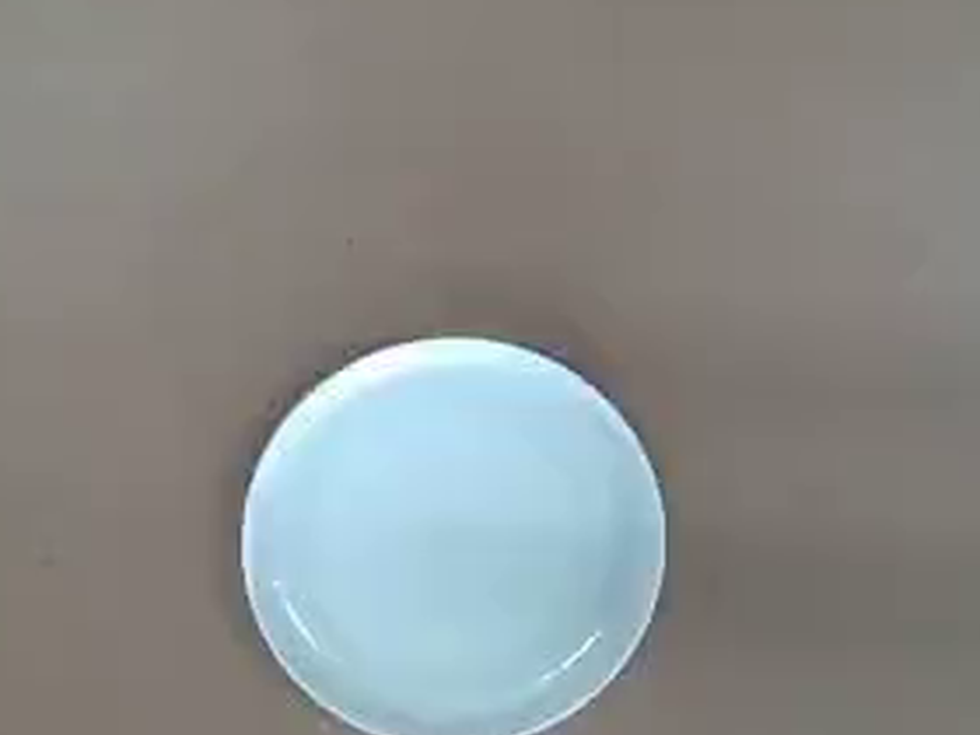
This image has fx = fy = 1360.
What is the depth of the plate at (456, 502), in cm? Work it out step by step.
Actual span ≈ 18.4 cm
Edges: (243, 544), (663, 544)
Span in pixels = 663 - 243 = 420 px
Distance from the camera = focal length · actual span / span in pixels = 1360 · 18.4 / 420 = 59.6 cm
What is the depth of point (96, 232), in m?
0.59
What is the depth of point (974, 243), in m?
0.59
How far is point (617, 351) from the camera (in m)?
0.60
